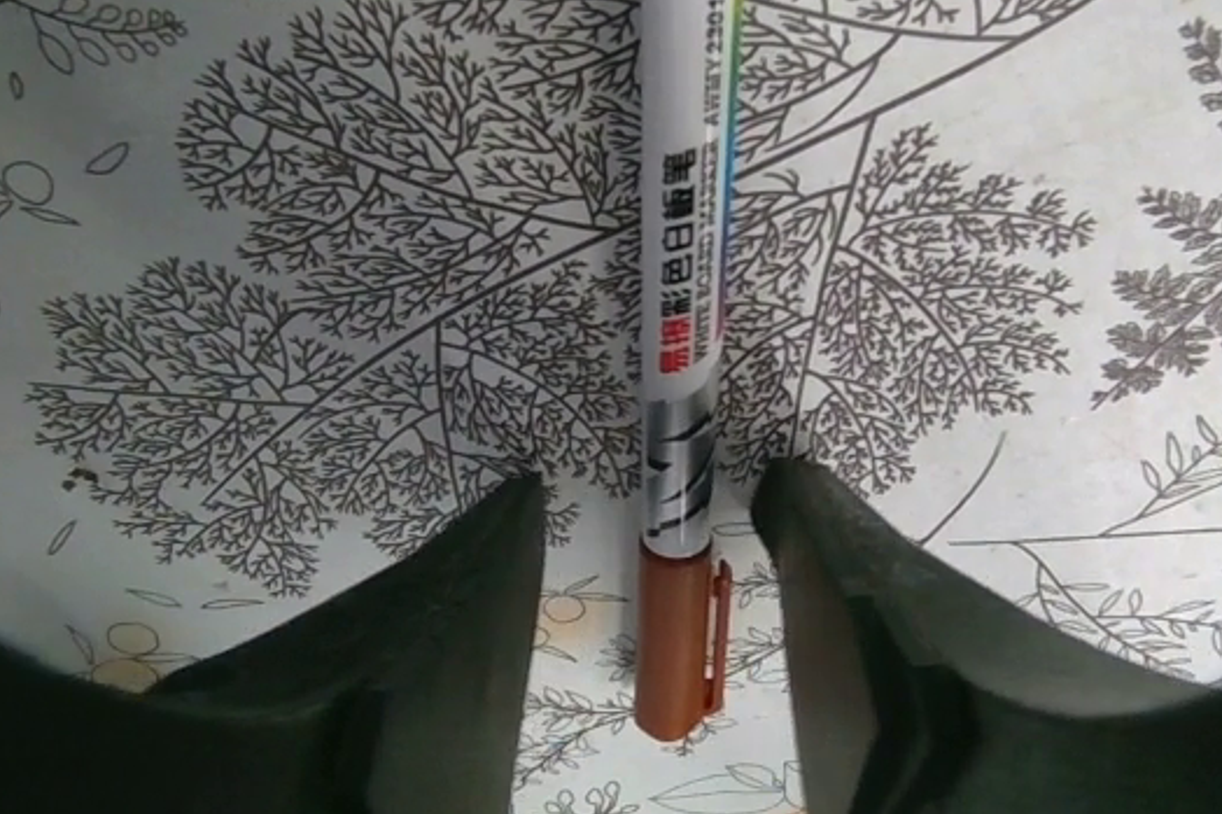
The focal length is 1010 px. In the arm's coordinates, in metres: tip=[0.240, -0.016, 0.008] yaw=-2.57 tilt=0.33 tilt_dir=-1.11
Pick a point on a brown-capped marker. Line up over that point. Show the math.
Brown-capped marker: at (684, 255)
Spot straight below the gripper: (659, 484)
Gap right in the picture ≈ 0.004 m
Gap up in the picture ≈ 0.041 m
Picture right, in the arm's axes = (cos(yaw), sin(yaw)) = (cos(-2.57), sin(-2.57)) = (-0.841, -0.541)
Picture up, in the arm's axes = (-sin(yaw), cos(yaw)) = (0.541, -0.841)
Move = gap right × picture right + gap up × picture up = 0.004 × (-0.841, -0.541) + 0.041 × (0.541, -0.841) = (0.019, -0.037) m
Target = tip + move = (0.240, -0.016) + (0.019, -0.037) = (0.259, -0.053) m
Distance to move = √(0.019² + (-0.037)²) = 0.042 m
Lined up before the move (within 0.02 m)? 0.042 ≥ 0.02, so no
